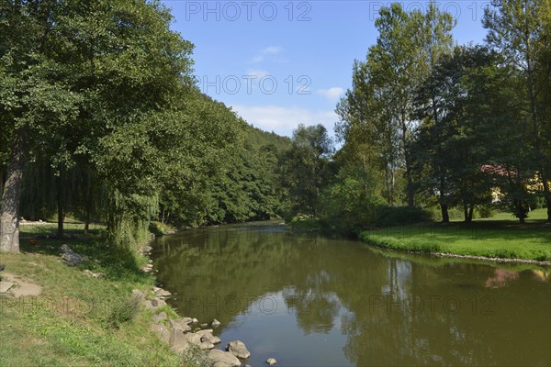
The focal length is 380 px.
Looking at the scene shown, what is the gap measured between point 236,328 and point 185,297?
178 inches

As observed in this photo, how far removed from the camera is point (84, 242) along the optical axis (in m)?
20.5

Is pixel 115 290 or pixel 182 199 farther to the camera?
pixel 182 199

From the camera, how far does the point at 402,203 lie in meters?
45.6

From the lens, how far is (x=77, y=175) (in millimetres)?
21984

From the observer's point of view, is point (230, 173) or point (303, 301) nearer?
point (303, 301)

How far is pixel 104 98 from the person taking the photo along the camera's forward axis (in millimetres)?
14188

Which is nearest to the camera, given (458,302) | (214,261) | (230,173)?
(458,302)

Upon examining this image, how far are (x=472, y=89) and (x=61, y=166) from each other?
29897mm

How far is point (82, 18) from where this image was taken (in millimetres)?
13484

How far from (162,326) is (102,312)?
79.8 inches

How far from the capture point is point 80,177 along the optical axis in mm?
22141

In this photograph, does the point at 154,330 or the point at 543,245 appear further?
the point at 543,245

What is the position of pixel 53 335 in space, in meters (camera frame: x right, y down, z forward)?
(-4.49, 3.07, 7.66)

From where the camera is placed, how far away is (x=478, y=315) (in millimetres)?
13664

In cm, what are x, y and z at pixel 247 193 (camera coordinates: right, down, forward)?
(-572, 197, 7725)

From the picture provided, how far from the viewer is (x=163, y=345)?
32.2ft

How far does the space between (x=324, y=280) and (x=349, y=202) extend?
19573 mm

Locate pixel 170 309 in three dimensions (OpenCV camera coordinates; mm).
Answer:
(-3848, 4621, 13852)

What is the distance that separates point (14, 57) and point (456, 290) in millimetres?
19836

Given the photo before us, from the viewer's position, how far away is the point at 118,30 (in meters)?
14.6

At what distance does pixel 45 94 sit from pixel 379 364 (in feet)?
43.0

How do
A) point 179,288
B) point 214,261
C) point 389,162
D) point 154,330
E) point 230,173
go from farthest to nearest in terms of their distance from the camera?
1. point 230,173
2. point 389,162
3. point 214,261
4. point 179,288
5. point 154,330
